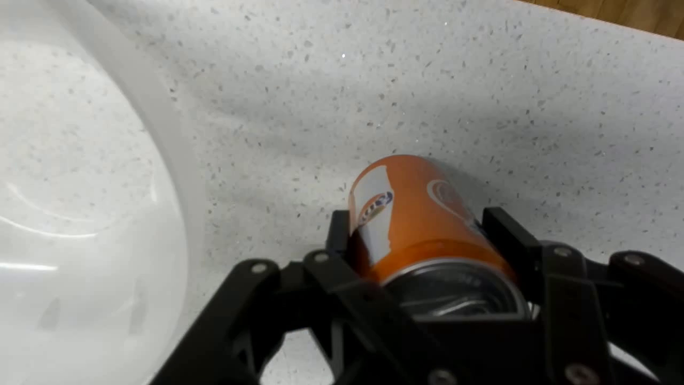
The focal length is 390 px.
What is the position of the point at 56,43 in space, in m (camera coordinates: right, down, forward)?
(-0.135, -0.068, 0.183)

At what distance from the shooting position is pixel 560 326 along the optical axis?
0.081m

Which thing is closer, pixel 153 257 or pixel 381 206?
pixel 381 206

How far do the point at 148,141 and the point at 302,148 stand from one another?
0.081m

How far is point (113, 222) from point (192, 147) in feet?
0.219

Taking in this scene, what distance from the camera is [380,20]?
0.616 feet

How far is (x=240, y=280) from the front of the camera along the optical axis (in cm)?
11.1

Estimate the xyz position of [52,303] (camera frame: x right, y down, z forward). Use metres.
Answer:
(-0.159, 0.062, 0.211)

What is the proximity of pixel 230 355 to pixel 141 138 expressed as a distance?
158 millimetres

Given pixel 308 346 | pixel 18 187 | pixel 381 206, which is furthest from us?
pixel 308 346

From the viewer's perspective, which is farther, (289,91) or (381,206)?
(289,91)

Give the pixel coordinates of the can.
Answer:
[418,203]

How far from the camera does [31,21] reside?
0.581 feet

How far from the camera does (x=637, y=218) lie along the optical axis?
242 mm

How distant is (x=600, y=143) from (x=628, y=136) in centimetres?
1.6

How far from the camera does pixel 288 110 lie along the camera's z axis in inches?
7.98

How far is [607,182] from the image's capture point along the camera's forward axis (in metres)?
0.231

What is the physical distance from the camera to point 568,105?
0.210 m
